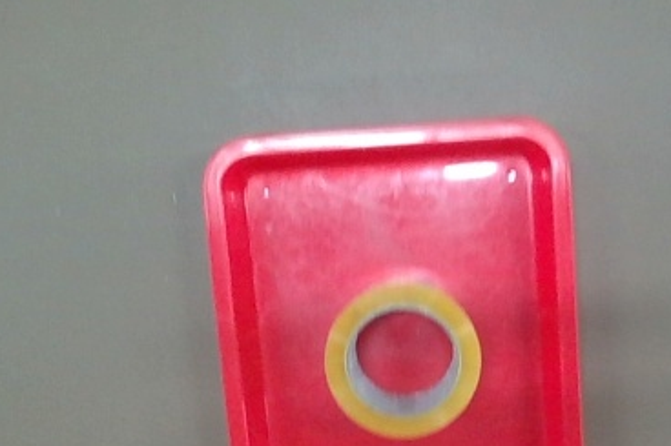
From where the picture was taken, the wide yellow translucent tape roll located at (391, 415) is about 51.1 cm away.
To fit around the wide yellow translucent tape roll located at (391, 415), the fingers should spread 11.1 cm.
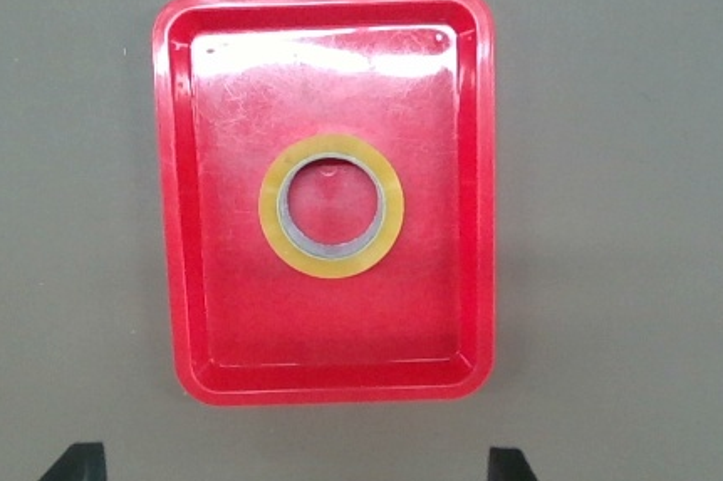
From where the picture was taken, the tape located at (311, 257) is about 50.6 cm away.
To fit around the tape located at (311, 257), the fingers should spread 11.1 cm.
